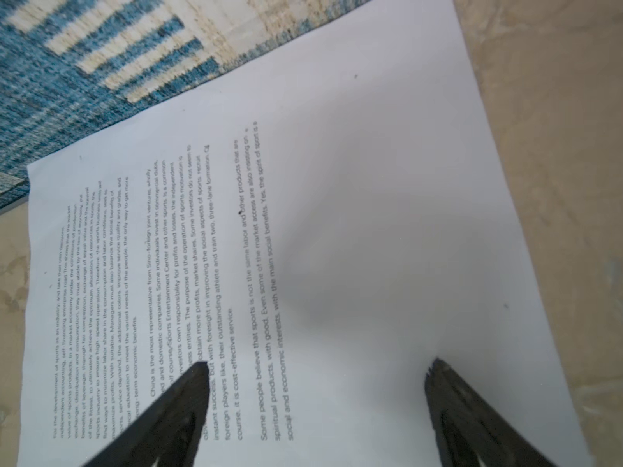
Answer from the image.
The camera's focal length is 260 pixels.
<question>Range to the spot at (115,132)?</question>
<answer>0.185 m</answer>
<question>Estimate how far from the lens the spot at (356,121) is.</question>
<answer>0.124 m</answer>
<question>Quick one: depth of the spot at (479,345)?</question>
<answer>0.096 m</answer>
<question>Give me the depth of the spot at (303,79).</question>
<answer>0.138 m</answer>
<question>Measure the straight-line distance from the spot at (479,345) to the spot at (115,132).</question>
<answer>0.241 m</answer>
